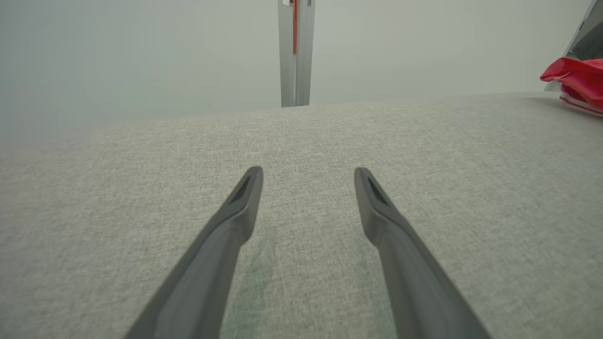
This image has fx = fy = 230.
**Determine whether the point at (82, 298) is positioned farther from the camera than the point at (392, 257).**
Yes

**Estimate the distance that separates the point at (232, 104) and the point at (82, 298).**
It's about 51.7 cm.

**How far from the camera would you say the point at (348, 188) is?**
15.2 cm, roughly.

